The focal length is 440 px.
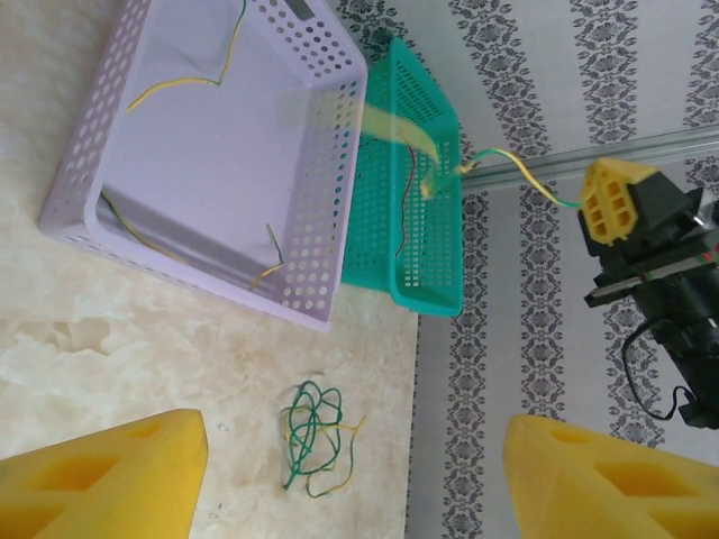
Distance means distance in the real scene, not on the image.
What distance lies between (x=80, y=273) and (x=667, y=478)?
35.1cm

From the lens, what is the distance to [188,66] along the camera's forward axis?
40.7cm

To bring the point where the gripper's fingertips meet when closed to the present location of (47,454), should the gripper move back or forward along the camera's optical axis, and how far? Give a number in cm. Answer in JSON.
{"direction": "back", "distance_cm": 2.3}

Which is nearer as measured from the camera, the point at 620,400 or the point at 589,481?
the point at 589,481

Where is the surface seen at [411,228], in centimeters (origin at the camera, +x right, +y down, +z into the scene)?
(10.4, -7.8, 77.1)

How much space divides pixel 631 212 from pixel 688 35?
1.457 feet

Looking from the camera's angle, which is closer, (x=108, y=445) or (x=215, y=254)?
(x=108, y=445)

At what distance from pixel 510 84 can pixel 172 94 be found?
0.52 meters

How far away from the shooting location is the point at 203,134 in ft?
1.37

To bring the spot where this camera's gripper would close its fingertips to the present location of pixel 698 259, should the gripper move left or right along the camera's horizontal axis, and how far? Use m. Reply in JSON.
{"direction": "right", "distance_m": 0.216}

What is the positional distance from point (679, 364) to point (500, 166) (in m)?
0.65

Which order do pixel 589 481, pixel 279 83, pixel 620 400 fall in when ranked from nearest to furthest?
pixel 589 481, pixel 279 83, pixel 620 400

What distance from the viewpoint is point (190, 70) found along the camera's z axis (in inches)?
16.05

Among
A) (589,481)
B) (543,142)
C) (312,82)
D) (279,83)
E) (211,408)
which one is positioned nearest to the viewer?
(589,481)

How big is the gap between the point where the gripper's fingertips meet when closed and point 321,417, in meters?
0.48

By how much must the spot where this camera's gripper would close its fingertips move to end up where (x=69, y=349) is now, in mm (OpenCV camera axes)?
(-199, 20, 213)

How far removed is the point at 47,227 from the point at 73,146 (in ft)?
0.20

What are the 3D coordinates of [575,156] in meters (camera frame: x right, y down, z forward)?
(0.417, -0.217, 0.818)

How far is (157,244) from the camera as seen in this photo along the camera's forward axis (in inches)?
14.54

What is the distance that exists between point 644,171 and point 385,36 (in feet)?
1.42

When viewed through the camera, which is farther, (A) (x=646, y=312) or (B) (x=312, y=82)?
(B) (x=312, y=82)

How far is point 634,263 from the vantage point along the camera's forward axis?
0.31m

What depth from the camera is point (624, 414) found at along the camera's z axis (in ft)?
2.25

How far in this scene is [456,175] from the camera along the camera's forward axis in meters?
0.75

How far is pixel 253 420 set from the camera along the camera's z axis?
45.4cm

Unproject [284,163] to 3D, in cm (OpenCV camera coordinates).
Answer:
(-7.9, -12.9, 51.8)

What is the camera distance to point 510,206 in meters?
0.89
